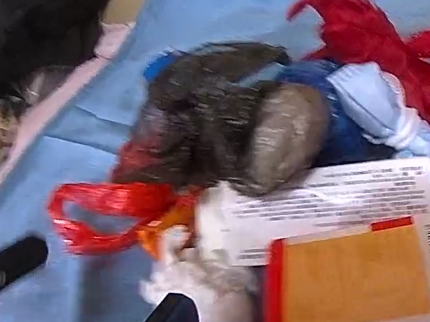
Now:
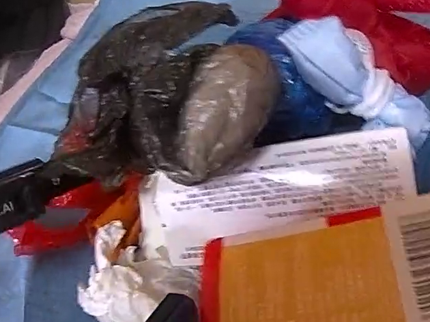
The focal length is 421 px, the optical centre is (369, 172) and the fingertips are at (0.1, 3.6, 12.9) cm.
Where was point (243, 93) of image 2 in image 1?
[305, 124]
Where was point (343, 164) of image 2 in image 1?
[379, 185]
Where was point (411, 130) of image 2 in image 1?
out of view
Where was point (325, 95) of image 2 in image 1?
[364, 128]
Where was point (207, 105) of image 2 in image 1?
[276, 132]
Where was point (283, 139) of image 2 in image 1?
[328, 163]
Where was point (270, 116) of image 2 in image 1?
[323, 143]
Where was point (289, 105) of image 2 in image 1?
[333, 134]
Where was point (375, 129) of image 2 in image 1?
[404, 158]
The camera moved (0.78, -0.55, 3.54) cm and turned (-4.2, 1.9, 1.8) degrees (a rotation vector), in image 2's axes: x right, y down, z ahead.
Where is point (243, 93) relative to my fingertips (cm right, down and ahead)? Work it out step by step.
Match in image 1: (305, 124)
Lens distortion: too large to triangulate
Depth ≈ 12.7 cm
Right of the camera ≈ -4.0 cm
Down from the camera ≈ -2.5 cm
From the fingertips = (right, down, depth) − fingertips = (-4.0, -2.5, 12.7) − (0.1, 3.6, 12.9) = (-4.1, -6.1, -0.2) cm
Would closing now pinch that exact spot? no
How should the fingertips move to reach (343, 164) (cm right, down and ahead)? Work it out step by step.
Match in image 1: (379, 185)
Lens distortion: small
Without the rotation = (379, 185) rotated by (4.2, -1.9, -1.8) degrees = (365, 154)
Parallax in x = 365 − 343 = 22 px
Pixels from centre = 365 − 369 = -4 px
Depth = (focal length × move right − pixels from centre × move ahead) / parallax = (421 × 0.78 − (-4) × 3.54) / 22 = (328.38 − (-14.16)) / 22 = 342.54 / 22 = 15.6 cm
Right of the camera = (x − centre x) × depth / focal length = (343 − 369) × 15.6 / 421 = -1.0 cm
Down from the camera = (y − centre y) × depth / focal length = (164 − 172) × 15.6 / 421 = -0.3 cm
From the fingertips = (right, down, depth) − fingertips = (-1.0, -0.3, 15.6) − (0.1, 3.6, 12.9) = (-1.1, -3.9, 2.7) cm
Would closing now pinch that exact spot? no
